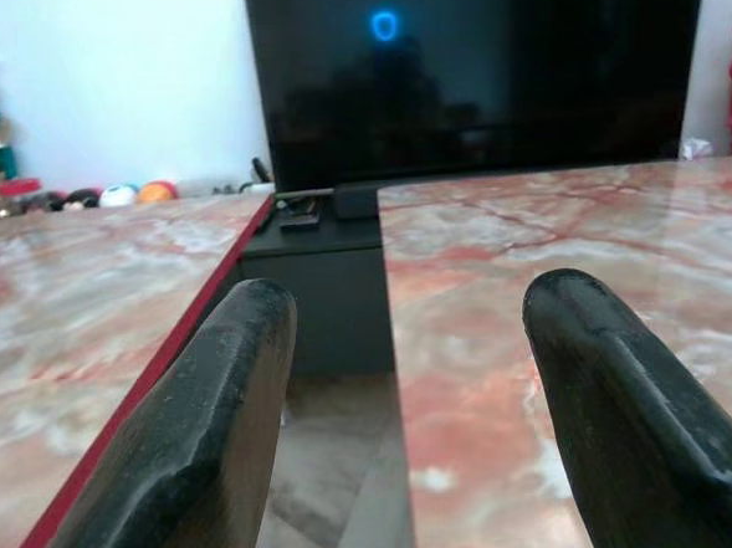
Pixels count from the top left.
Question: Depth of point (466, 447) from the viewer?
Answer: 26.9 cm

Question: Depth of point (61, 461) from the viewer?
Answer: 28.2 cm

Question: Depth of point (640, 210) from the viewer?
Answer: 62.7 cm

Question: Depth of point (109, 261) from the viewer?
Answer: 61.5 cm

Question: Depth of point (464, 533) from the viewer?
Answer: 21.9 cm

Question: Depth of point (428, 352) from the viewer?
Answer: 36.7 cm

